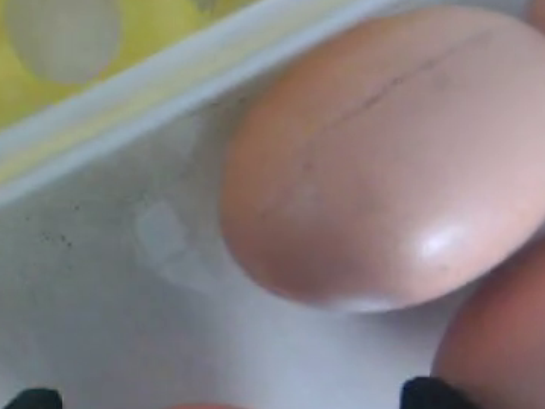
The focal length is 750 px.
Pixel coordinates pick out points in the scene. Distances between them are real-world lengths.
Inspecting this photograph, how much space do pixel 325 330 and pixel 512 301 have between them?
0.041m

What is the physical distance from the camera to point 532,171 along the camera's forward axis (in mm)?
104

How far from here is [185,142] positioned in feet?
0.443

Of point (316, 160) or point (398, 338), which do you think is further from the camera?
point (398, 338)

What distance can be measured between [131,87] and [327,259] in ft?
0.165

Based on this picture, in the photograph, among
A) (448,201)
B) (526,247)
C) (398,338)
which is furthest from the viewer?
(398,338)

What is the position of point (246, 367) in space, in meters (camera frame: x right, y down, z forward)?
(-0.005, 0.031, 0.141)

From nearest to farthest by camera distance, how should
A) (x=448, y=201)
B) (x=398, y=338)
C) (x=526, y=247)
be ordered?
1. (x=448, y=201)
2. (x=526, y=247)
3. (x=398, y=338)

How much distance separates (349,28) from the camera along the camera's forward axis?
0.114 metres

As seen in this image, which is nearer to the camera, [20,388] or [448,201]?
[448,201]

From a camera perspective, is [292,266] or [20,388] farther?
[20,388]

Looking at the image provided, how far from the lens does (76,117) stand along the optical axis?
127 millimetres

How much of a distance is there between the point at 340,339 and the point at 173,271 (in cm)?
3.6

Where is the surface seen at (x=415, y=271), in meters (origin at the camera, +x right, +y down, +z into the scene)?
(0.019, 0.009, 0.103)

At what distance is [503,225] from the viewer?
0.105m

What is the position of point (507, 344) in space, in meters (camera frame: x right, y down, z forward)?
(0.034, 0.020, 0.112)

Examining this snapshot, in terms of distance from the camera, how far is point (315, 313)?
0.144 meters

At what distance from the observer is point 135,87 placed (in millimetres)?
129

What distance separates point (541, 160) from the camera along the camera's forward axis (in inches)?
4.14

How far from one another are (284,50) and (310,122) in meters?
0.038

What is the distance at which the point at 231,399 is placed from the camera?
14.1cm

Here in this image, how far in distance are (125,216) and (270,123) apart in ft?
0.133
